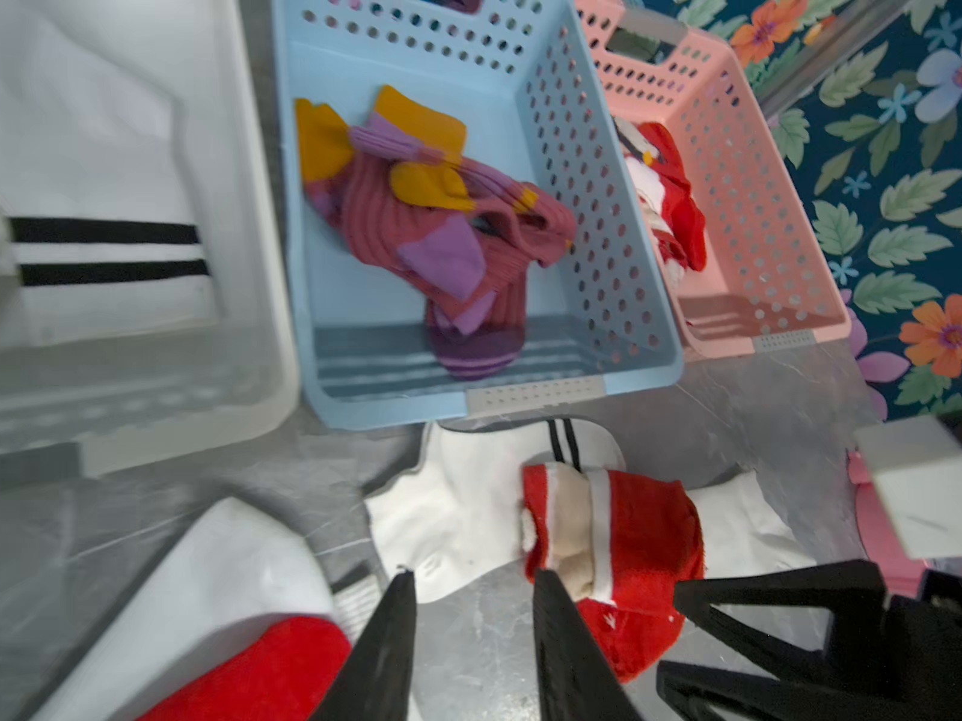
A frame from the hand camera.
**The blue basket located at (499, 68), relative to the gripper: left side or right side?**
right

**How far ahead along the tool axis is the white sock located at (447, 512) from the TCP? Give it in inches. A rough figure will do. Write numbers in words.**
four inches

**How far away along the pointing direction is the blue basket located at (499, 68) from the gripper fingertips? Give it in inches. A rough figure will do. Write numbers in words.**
fourteen inches

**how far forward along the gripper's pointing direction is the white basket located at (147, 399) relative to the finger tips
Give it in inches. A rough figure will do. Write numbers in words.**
four inches

